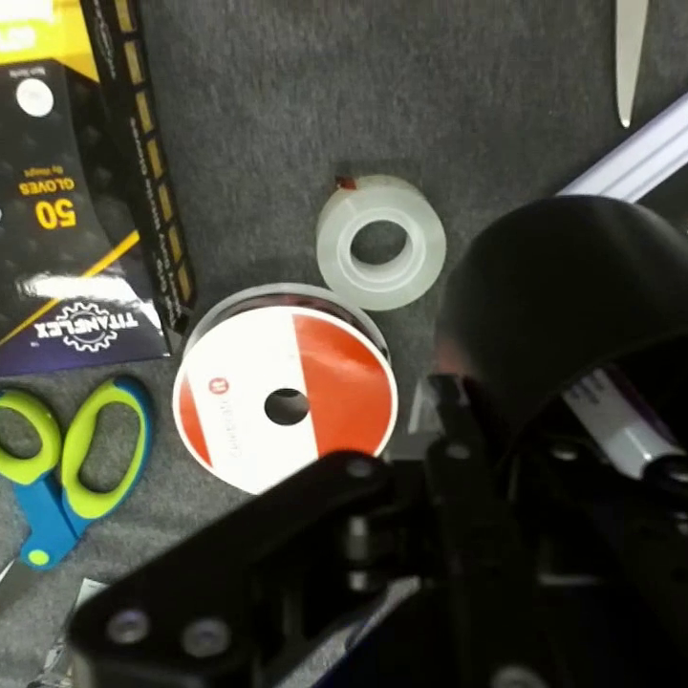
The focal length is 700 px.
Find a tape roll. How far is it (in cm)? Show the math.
Location: (380, 199)
Edges: (381, 175), (381, 310)
Span in the image = 310 - 175 = 135 px
Real span ~ 5.7 cm
Distance from the camera = focal length * real span / span in the image = 700 * 5.7 / 135 = 29.6 cm
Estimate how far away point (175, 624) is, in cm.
8.5
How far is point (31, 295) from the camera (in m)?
0.252
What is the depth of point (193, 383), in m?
0.313
